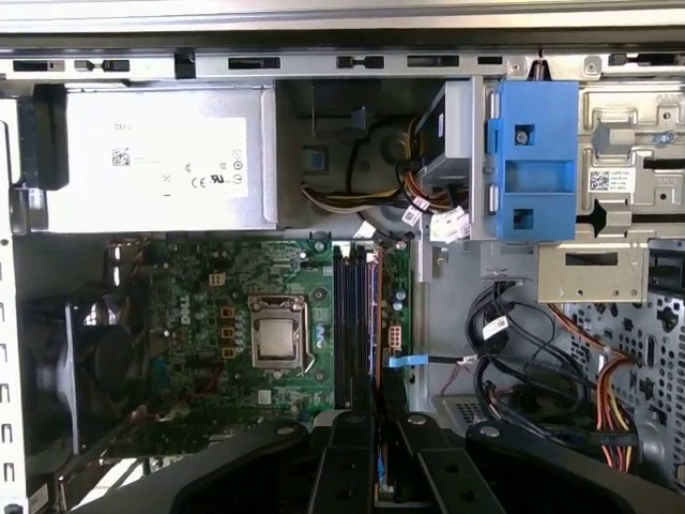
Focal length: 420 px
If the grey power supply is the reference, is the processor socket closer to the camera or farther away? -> Farther
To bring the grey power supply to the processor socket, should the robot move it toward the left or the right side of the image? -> Right
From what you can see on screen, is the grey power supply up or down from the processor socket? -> Up
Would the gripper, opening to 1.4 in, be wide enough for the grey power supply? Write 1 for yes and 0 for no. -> 0
